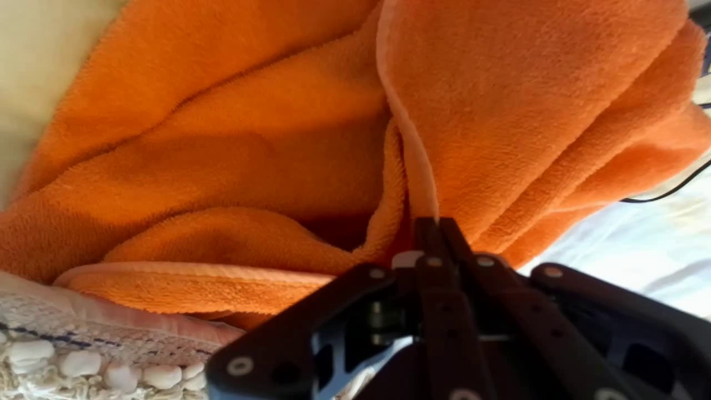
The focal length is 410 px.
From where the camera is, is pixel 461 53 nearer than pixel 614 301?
No

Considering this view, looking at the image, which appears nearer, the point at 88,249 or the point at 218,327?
the point at 88,249

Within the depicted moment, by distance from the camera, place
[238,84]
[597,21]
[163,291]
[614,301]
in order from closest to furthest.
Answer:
[614,301] < [597,21] < [163,291] < [238,84]

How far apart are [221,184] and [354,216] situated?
0.070 metres

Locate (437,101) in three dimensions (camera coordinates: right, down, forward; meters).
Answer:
(0.035, -0.044, 0.180)

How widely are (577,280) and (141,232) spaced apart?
7.53 inches

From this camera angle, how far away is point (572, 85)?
168mm

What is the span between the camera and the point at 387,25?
0.183 meters

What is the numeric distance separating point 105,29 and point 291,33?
0.084 m

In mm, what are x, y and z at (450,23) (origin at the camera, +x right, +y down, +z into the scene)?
(40, -78, 179)

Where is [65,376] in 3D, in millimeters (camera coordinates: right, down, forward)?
(-124, 74, 172)

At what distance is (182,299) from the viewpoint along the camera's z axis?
18.5 cm

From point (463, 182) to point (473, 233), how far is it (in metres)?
0.025

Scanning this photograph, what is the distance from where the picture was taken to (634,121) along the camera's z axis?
179 mm

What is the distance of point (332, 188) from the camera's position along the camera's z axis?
0.707ft

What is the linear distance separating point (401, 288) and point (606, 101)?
0.403ft

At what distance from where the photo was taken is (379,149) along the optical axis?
21.5cm

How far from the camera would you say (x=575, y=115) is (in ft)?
0.560

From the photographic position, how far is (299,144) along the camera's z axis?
0.708 feet

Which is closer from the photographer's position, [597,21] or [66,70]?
[597,21]

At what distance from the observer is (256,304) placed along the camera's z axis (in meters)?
0.182

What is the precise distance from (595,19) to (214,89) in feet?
0.569

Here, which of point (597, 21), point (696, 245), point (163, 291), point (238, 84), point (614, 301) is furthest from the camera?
point (696, 245)
